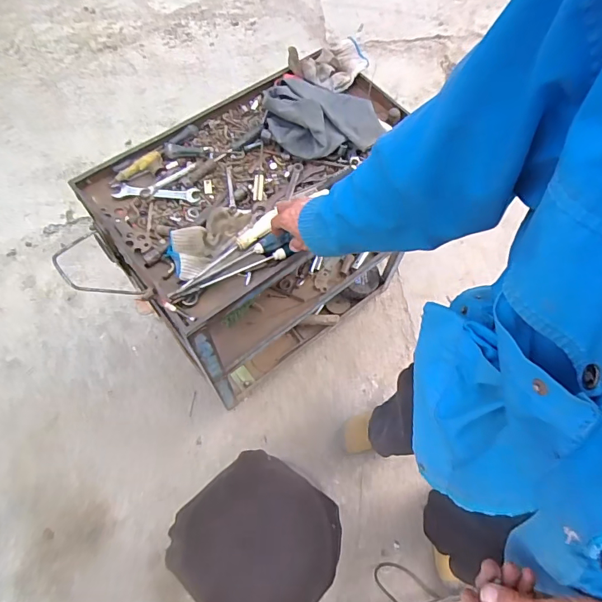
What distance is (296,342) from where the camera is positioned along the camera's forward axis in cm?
134.4

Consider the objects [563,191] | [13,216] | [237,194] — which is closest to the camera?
[563,191]

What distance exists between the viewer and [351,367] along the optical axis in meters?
1.411

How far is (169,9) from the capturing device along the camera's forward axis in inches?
85.89

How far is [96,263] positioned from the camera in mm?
1660

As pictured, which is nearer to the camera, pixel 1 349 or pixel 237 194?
pixel 237 194

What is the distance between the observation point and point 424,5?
2.071m

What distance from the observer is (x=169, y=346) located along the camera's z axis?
149.3cm

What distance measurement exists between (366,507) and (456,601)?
0.320 metres

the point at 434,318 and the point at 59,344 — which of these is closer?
the point at 434,318

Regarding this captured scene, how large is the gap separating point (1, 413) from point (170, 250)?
3.664ft

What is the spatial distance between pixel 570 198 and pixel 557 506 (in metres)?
0.196

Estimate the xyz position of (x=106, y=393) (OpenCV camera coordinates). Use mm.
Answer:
(-651, 310, 1471)

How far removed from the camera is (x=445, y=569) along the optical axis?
4.060ft

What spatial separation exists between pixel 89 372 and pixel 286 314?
83.5cm

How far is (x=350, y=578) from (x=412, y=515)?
247mm

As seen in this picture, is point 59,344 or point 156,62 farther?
point 156,62

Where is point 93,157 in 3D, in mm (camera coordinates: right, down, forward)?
(-868, -601, 1840)

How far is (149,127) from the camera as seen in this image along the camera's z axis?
1876 millimetres

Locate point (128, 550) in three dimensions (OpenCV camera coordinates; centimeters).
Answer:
(-51.2, 73.9, 130.3)

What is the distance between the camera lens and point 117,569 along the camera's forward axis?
129.1 cm

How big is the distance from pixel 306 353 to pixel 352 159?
72.3cm

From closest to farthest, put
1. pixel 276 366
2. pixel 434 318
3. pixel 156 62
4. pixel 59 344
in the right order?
pixel 434 318, pixel 276 366, pixel 59 344, pixel 156 62
